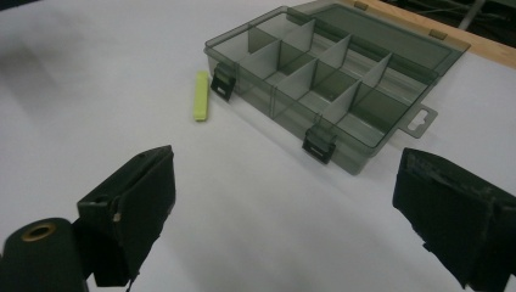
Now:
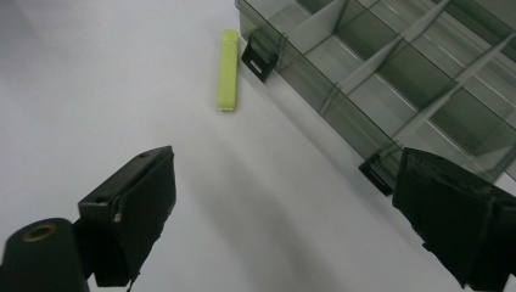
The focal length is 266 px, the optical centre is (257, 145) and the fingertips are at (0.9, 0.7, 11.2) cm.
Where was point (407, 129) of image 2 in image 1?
[340, 123]
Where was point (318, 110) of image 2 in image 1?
[268, 114]
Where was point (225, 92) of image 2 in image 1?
[198, 107]
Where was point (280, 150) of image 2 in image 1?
[242, 144]
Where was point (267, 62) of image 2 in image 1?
[227, 84]
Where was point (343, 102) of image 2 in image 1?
[281, 97]
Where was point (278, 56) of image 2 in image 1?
[235, 79]
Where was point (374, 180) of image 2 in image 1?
[315, 154]
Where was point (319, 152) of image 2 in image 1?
[272, 142]
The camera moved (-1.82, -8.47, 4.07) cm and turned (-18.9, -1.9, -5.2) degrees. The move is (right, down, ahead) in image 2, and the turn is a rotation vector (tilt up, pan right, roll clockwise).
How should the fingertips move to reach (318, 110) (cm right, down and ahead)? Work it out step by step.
In image 1: (268, 114)
Lens distortion: small
Corrected for the turn = (268, 114) rotated by (18.9, 1.9, 5.2) degrees = (286, 20)
Parallax in y = 20 - 110 = -90 px
Pixels from centre = 20 - 145 = -125 px
Depth = (focal length * move down - pixels from centre * move ahead) / parallax = (266 * (-8.47) - (-125) * 4.07) / (-90) = (-2253.02 - (-508.75)) / (-90) = -1744.27 / (-90) = 19.4 cm
Right of the camera = (x - centre x) * depth / focal length = (318 - 257) * 19.4 / 266 = 4.4 cm
Down from the camera = (y - centre y) * depth / focal length = (110 - 145) * 19.4 / 266 = -2.6 cm
From the fingertips = (right, down, depth) - fingertips = (4.4, -2.6, 19.4) - (0.9, 0.7, 11.2) = (3.5, -3.3, 8.2) cm
Would closing now pinch that exact spot? no
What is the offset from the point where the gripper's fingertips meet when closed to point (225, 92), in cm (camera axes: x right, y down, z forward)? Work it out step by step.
In image 1: (198, 107)
Lens distortion: small
Corrected for the turn = (198, 107) rotated by (18.9, 1.9, 5.2) degrees = (209, 4)
Parallax in y = 4 - 92 = -88 px
Pixels from centre = 4 - 145 = -141 px
Depth = (focal length * move down - pixels from centre * move ahead) / parallax = (266 * (-8.47) - (-141) * 4.07) / (-88) = (-2253.02 - (-573.87)) / (-88) = -1679.15 / (-88) = 19.1 cm
Right of the camera = (x - centre x) * depth / focal length = (225 - 257) * 19.1 / 266 = -2.3 cm
Down from the camera = (y - centre y) * depth / focal length = (92 - 145) * 19.1 / 266 = -3.8 cm
From the fingertips = (right, down, depth) - fingertips = (-2.3, -3.8, 19.1) - (0.9, 0.7, 11.2) = (-3.2, -4.5, 7.9) cm
Would closing now pinch that exact spot? no
